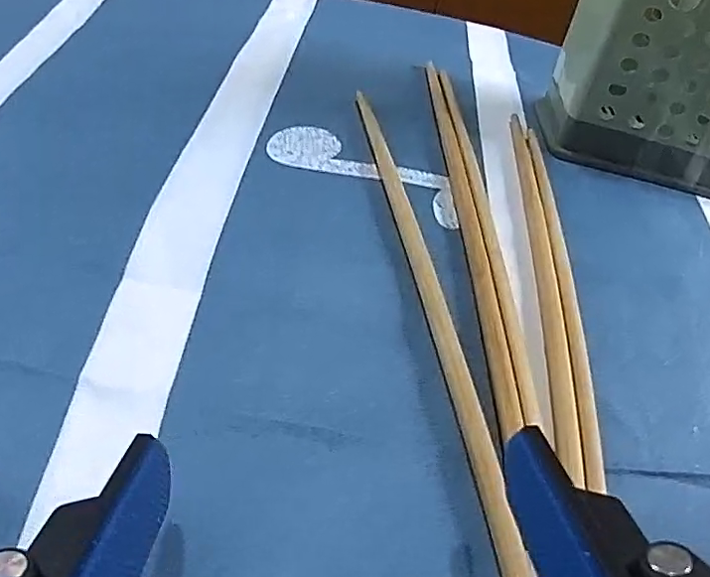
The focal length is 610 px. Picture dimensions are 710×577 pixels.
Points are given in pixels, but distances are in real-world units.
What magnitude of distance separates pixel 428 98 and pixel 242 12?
0.442ft

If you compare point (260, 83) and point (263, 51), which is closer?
point (260, 83)

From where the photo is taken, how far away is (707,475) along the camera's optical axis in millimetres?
177

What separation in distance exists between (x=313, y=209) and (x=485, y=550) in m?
0.139

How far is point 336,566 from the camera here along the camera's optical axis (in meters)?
0.142

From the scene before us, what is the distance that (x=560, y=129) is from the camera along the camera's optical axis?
28.8 centimetres

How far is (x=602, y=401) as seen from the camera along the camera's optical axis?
19.2 centimetres

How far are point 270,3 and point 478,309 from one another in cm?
26.3

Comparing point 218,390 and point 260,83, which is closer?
point 218,390

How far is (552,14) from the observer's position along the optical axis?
1.310 m

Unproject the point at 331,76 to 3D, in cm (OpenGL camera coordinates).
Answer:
(-1.2, 11.1, -30.8)

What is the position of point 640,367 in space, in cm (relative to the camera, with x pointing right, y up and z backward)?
(10.5, -2.9, -20.6)

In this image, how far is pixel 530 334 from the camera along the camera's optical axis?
20.8 cm

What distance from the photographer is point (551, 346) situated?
202mm

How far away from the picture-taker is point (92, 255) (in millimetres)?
198

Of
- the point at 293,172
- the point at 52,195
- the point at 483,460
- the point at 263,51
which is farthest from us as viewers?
the point at 263,51

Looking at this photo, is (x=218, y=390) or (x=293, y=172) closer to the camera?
(x=218, y=390)

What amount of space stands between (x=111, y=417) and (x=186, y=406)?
22 millimetres

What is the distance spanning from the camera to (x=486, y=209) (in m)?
0.244

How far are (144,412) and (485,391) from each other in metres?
0.103

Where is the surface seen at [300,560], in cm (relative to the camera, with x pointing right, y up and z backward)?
(-1.3, -6.8, -14.2)

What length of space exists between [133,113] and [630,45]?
0.229 metres

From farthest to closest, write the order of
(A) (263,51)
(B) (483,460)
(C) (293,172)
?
(A) (263,51), (C) (293,172), (B) (483,460)
